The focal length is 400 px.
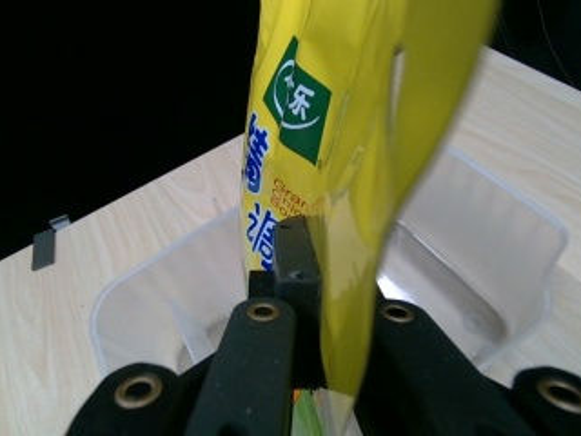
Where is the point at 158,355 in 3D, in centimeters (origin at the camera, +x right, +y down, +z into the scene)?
(-9.3, 9.7, 27.4)

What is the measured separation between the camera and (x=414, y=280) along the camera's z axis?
0.30 meters

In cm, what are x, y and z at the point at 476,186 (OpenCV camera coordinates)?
(11.1, -1.9, 24.4)

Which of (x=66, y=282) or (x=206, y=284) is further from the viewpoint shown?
(x=66, y=282)

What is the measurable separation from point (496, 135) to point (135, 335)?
348 millimetres

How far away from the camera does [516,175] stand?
0.34m

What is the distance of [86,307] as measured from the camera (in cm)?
32.3

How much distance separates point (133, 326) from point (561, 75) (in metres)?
1.41

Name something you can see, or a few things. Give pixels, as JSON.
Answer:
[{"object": "pouch", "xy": [342, 155]}]

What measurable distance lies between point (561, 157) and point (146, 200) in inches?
14.88

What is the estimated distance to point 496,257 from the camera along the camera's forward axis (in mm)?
258

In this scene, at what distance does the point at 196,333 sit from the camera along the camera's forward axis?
29.2 centimetres

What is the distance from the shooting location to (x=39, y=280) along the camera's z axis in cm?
34.7

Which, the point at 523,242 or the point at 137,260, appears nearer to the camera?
the point at 523,242

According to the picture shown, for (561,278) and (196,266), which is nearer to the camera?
(196,266)

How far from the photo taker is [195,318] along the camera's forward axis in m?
0.28

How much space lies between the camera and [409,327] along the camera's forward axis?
0.07 meters

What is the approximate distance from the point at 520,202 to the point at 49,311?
35.9 centimetres
